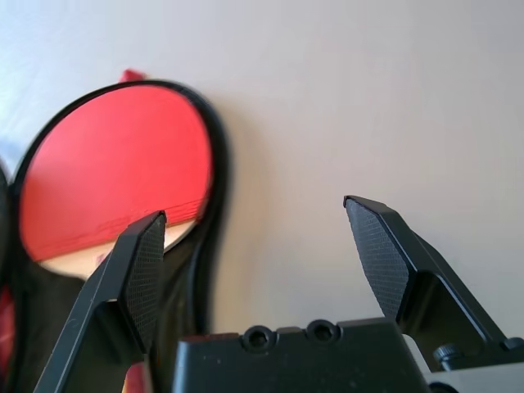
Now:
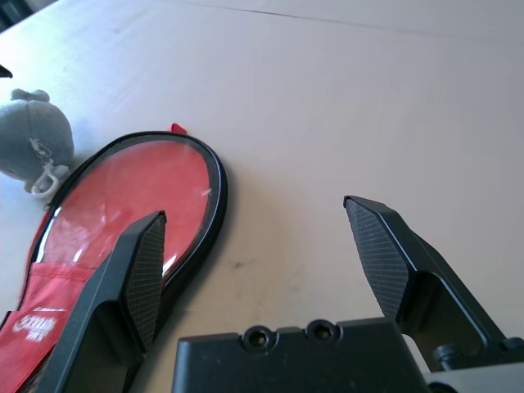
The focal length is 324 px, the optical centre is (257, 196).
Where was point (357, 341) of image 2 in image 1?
on the gripper
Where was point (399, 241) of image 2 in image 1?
on the gripper
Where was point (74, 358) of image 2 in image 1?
on the gripper
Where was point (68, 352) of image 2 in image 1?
on the gripper
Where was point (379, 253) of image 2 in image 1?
on the gripper
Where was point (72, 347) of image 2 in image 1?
on the gripper
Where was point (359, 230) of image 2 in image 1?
on the gripper
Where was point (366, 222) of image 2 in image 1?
on the gripper
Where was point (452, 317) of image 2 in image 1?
on the gripper
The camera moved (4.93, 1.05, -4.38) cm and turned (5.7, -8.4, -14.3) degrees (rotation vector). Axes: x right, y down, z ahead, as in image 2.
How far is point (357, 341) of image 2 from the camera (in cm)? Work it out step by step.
In image 1: it moves with the camera, so can't triangulate
Depth ≈ 6.3 cm
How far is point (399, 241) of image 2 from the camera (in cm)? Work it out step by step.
In image 1: it moves with the camera, so can't triangulate
Depth ≈ 9.4 cm
